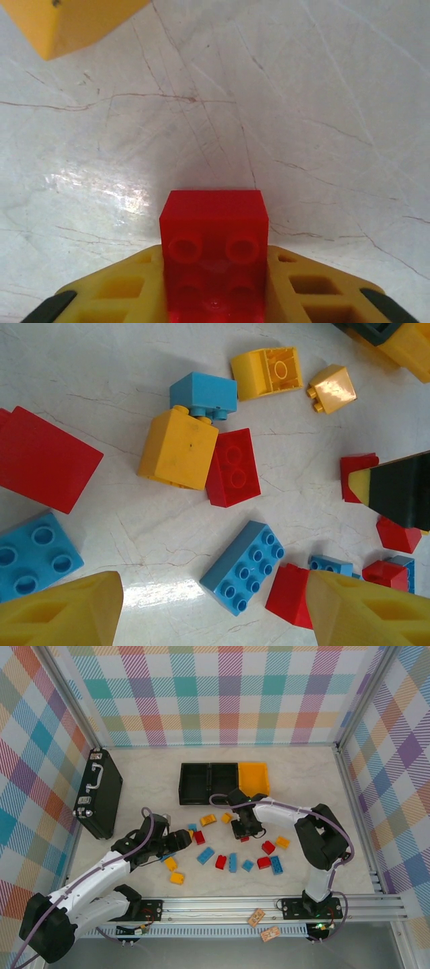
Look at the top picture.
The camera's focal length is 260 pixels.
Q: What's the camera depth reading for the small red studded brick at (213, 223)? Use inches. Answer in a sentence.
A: The small red studded brick at (213, 223) sits 3.0 in from the camera.
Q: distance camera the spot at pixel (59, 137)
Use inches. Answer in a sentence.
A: In camera coordinates, the spot at pixel (59, 137) has a depth of 3.7 in.
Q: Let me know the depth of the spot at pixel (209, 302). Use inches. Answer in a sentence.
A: Seen from the camera, the spot at pixel (209, 302) lies at a depth of 3.2 in.
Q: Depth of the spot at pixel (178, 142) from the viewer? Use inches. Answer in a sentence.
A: Measured from the camera, the spot at pixel (178, 142) is 3.6 in away.
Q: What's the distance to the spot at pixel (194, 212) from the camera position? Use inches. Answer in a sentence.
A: The camera sees the spot at pixel (194, 212) at a depth of 3.1 in.
